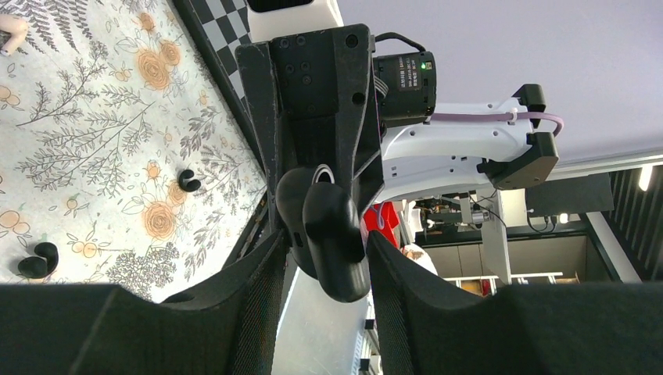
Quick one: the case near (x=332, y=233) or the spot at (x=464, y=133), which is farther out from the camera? the spot at (x=464, y=133)
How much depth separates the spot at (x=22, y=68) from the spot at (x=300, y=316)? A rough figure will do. about 13 inches
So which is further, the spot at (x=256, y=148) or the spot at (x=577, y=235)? the spot at (x=577, y=235)
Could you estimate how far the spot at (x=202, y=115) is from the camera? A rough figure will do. about 18 inches
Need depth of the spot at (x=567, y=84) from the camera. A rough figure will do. about 28 inches
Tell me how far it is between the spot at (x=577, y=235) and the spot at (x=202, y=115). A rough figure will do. about 206 inches
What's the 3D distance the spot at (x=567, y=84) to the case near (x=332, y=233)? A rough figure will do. about 32 inches
